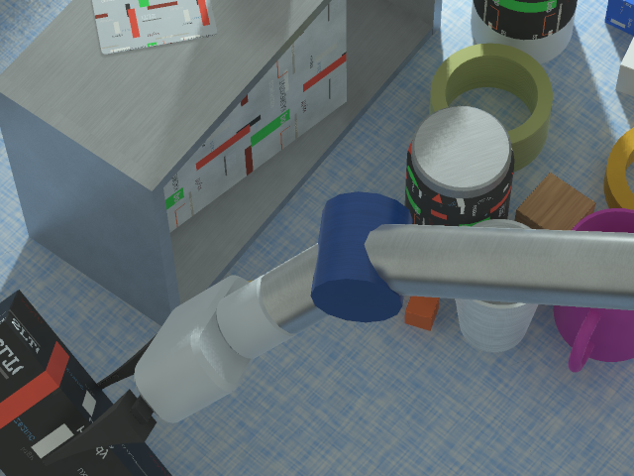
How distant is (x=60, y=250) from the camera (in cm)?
173.6

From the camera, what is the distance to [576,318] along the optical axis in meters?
1.664

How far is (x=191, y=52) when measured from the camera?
1577mm

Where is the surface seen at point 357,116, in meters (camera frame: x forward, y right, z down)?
(1.803, 0.034, -0.101)

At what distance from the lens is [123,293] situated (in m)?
1.718

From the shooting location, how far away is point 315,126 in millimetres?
1796

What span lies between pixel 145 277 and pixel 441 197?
236mm

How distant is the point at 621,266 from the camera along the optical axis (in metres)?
1.262

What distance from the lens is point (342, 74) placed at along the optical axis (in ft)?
5.793

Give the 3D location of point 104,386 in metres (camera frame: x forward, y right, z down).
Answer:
(1.588, -0.156, 0.109)

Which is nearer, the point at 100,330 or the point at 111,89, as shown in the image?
the point at 111,89

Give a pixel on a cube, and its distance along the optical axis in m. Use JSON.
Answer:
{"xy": [421, 311], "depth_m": 1.698}

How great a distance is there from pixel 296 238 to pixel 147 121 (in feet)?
0.814

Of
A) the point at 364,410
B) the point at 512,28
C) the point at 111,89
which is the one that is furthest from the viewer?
the point at 512,28

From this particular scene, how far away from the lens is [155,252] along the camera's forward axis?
1.605m

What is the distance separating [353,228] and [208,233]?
366 millimetres

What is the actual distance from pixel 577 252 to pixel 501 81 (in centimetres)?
54.9

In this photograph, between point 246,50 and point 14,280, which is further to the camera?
point 14,280
